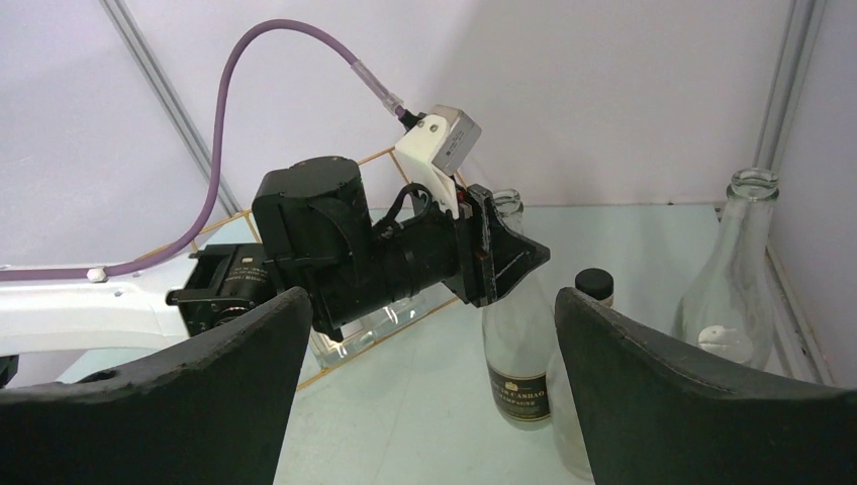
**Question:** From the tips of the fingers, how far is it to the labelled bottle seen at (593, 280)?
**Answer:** Estimated at 22.5 cm.

